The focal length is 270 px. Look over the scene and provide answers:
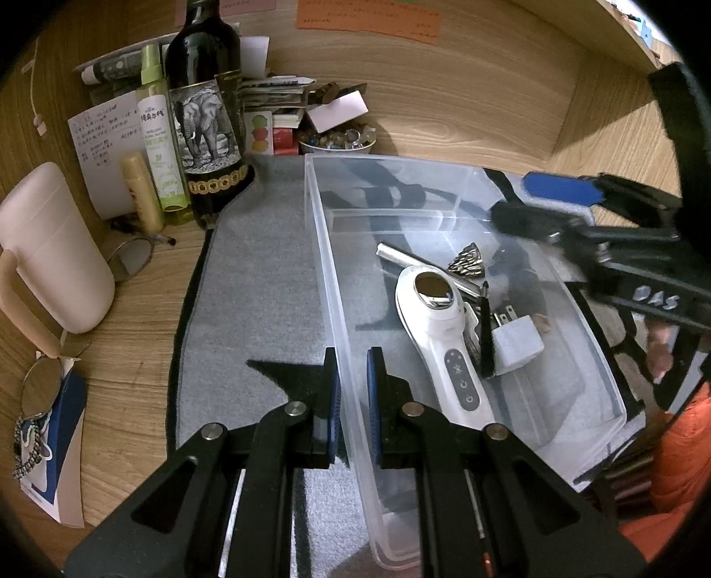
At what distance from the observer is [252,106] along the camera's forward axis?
0.766 ft

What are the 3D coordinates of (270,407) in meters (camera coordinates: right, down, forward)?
(-0.053, 0.074, 0.153)

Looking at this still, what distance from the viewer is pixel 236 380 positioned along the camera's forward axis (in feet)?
0.53

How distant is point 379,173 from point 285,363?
0.17 m

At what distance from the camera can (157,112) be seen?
0.17 meters

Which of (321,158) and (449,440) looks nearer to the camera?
(449,440)

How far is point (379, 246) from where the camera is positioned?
0.24m

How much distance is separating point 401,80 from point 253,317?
38.8 centimetres

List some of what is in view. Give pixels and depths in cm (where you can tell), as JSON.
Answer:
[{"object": "dark wine bottle", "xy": [207, 111], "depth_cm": 16.5}, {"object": "pink mug", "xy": [49, 249]}, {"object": "white plug adapter", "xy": [518, 345], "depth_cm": 16.1}, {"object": "clear plastic bin", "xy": [338, 311]}, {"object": "green spray bottle", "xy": [158, 134], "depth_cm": 18.3}, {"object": "metal rod", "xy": [409, 257], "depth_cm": 23.1}]

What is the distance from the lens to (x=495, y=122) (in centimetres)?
38.5

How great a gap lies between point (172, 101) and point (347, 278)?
0.22 metres

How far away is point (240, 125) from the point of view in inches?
7.94

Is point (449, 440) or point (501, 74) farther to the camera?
point (501, 74)

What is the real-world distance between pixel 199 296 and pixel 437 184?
9.27 inches

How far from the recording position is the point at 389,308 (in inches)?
8.31

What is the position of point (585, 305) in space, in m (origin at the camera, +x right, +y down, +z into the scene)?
(0.274, 0.021, 0.241)

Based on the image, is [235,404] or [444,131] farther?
[444,131]

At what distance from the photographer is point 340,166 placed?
212mm
